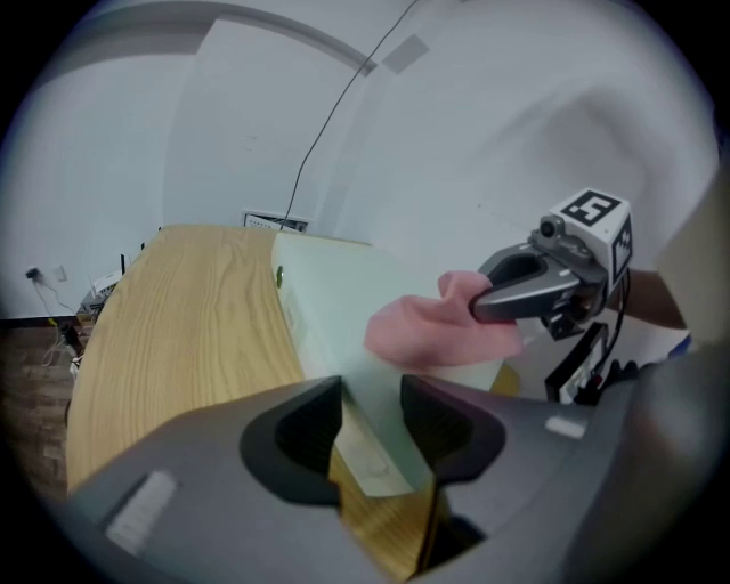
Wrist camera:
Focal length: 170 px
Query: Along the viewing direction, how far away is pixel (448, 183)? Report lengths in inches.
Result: 15.3in.
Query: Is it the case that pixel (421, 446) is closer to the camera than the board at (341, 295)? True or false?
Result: True.
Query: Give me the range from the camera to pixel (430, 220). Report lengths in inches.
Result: 17.4in.
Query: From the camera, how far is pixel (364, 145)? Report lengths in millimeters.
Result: 631mm.
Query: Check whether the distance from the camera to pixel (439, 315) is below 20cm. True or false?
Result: True.
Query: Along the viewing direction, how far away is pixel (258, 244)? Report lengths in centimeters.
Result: 32.5cm.
